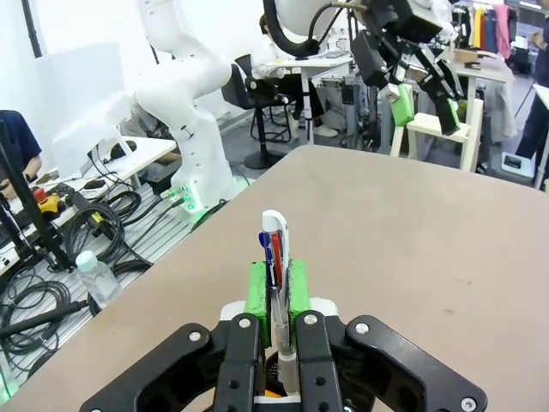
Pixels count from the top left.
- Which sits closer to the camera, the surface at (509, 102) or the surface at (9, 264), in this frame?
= surface at (9, 264)
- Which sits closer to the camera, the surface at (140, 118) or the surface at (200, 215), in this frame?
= surface at (200, 215)
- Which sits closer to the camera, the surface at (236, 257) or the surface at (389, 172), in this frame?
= surface at (236, 257)
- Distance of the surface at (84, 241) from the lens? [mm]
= 739
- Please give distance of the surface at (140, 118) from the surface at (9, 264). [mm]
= 1088
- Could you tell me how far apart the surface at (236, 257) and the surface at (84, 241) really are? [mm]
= 553
